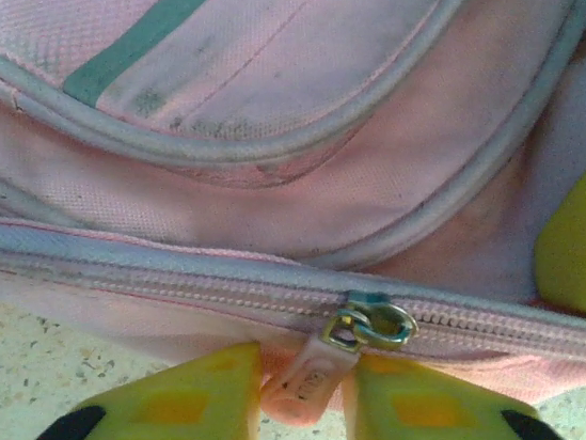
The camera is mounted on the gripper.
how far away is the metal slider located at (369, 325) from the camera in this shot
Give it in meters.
0.072 m.
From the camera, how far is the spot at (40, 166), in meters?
0.092 m.
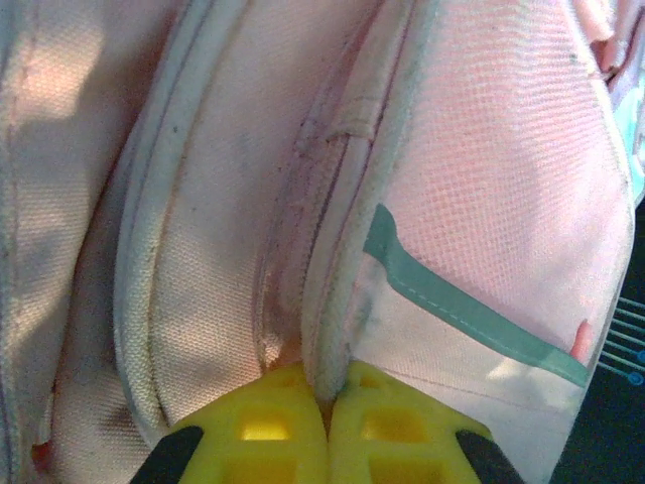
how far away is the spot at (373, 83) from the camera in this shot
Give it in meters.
0.082 m.
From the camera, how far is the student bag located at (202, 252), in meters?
0.084 m.
